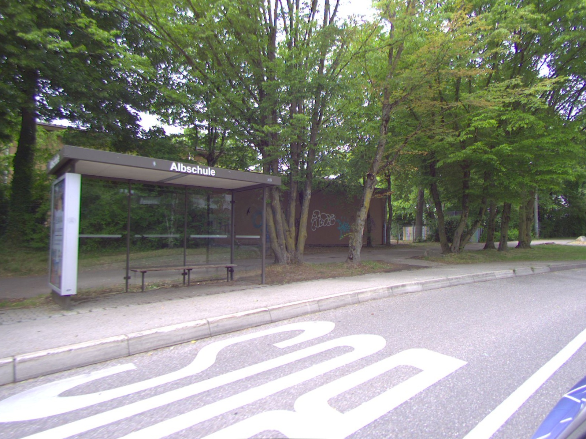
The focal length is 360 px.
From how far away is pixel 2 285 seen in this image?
7.79 m

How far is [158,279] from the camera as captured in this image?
8.63m

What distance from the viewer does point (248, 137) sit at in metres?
9.31

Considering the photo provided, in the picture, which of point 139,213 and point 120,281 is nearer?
point 120,281

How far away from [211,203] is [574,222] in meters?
42.8

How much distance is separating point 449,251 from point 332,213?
8.06 metres

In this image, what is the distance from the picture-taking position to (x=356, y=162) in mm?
17877

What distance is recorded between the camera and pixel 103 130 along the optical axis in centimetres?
1227

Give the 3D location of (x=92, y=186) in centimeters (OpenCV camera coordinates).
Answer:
(-674, -109, 1202)

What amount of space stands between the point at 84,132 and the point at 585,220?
162 feet

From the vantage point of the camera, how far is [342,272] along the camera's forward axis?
984cm

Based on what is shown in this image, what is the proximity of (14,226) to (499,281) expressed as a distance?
14.5 m

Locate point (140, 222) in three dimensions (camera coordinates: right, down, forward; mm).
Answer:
(-5664, 113, 13396)

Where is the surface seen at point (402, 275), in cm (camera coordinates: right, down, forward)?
(262, 129, 881)

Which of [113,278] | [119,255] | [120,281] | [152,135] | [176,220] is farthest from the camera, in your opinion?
[176,220]

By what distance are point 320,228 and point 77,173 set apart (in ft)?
53.3

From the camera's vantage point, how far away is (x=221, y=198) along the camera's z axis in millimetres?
15518

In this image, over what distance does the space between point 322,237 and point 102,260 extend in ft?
43.6

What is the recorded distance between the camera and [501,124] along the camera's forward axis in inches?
597

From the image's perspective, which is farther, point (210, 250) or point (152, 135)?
point (210, 250)

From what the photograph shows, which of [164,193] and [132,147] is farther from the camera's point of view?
[164,193]

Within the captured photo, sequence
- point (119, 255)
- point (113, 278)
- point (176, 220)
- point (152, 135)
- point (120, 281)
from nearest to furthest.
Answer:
point (120, 281) → point (113, 278) → point (119, 255) → point (152, 135) → point (176, 220)

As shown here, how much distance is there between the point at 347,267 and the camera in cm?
1055
